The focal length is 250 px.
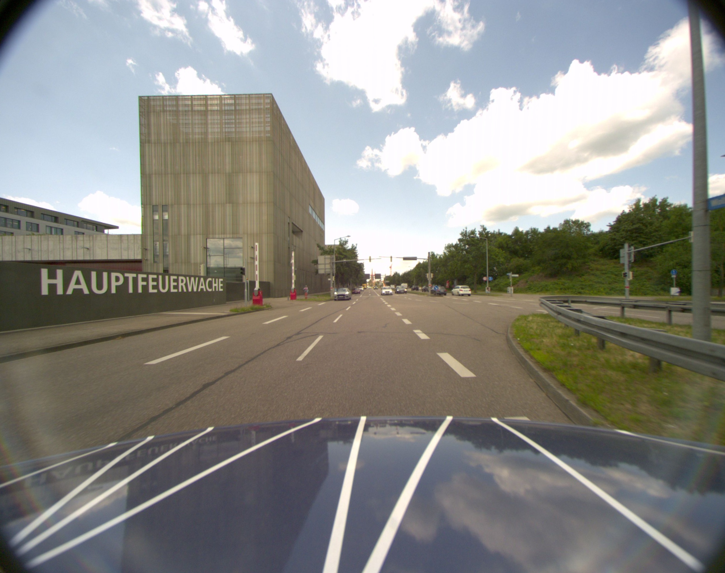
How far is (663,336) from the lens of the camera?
20.4 feet

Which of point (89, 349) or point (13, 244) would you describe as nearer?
point (89, 349)

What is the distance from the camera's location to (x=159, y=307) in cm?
1520

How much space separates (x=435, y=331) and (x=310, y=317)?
766 centimetres

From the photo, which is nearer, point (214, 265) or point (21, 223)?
point (214, 265)

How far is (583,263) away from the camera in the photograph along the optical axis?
148 ft

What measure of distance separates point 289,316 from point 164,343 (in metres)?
7.18

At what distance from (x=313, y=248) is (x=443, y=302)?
40756mm

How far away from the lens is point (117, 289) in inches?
500

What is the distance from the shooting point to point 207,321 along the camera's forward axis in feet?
43.0

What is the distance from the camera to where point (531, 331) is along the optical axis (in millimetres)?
7407

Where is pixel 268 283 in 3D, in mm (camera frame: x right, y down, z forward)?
(-12415, -803, 33243)

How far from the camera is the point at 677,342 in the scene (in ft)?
18.6

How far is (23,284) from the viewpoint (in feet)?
30.4

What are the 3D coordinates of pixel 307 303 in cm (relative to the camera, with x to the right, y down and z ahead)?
(-564, 144, 2545)

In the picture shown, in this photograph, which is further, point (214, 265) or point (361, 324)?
point (214, 265)

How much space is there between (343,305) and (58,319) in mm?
16453

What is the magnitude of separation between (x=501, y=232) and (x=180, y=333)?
245ft

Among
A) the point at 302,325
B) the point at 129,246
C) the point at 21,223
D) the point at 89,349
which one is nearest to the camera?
the point at 89,349

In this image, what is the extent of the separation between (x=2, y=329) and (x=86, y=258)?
1435 inches

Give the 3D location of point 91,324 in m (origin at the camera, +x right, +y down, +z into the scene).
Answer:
(-12.19, 1.56, 11.41)

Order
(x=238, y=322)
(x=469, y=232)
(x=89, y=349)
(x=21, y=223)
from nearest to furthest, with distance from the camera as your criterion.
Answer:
(x=89, y=349)
(x=238, y=322)
(x=469, y=232)
(x=21, y=223)

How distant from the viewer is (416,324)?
10965 mm
